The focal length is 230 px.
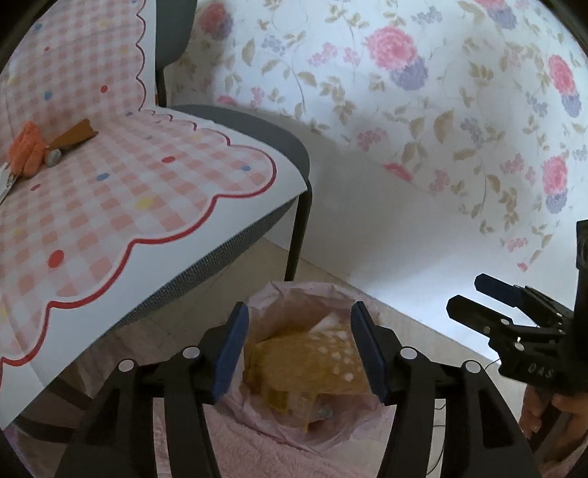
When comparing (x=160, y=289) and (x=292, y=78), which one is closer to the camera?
(x=160, y=289)

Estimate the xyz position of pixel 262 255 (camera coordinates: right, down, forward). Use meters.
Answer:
(-0.105, 0.057, 0.777)

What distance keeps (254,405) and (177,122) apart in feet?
1.418

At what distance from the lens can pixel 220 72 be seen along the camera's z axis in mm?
511

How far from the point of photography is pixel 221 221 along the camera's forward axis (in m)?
0.170

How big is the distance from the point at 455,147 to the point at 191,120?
51.6cm

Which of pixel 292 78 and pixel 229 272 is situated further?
pixel 229 272

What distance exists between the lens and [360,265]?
706 millimetres

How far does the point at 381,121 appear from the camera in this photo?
1.447 feet

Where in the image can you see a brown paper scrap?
(76, 136)

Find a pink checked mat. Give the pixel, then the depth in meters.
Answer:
(119, 204), 0.145 meters

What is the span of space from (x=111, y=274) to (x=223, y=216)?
9.4cm

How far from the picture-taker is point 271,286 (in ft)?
1.153

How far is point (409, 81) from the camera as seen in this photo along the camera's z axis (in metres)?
0.359

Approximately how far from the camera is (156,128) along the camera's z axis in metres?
0.261

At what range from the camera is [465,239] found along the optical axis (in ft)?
1.615

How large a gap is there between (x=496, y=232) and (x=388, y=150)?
36.5cm

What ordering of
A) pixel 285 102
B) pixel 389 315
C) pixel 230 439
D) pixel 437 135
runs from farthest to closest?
1. pixel 389 315
2. pixel 285 102
3. pixel 437 135
4. pixel 230 439

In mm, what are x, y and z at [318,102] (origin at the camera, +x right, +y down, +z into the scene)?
(56, -322, 476)
